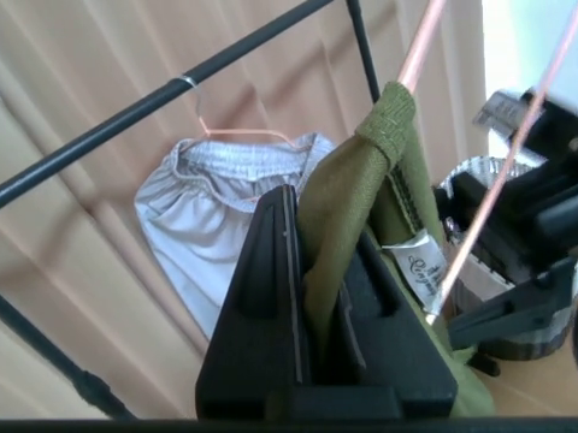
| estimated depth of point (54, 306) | 704 millimeters |
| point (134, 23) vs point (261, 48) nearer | point (134, 23) |
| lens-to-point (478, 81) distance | 1455 millimeters |
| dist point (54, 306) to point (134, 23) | 530 millimeters |
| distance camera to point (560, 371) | 1175 millimeters |
